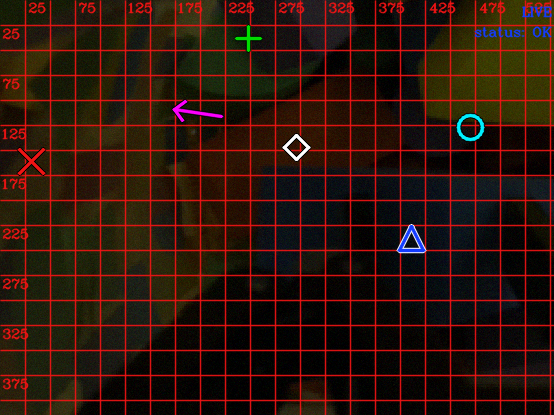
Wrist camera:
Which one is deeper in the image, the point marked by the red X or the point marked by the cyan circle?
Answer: the point marked by the red X
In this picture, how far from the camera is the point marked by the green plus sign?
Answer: around 7.6 inches
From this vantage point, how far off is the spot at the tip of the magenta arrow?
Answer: around 9.2 inches
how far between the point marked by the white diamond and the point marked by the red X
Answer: around 6.2 inches
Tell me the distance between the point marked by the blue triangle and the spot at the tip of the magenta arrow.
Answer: around 4.6 inches
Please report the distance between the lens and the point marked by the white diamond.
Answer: around 8.8 inches
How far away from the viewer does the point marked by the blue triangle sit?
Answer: around 6.2 inches
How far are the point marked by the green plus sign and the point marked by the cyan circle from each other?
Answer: around 3.9 inches
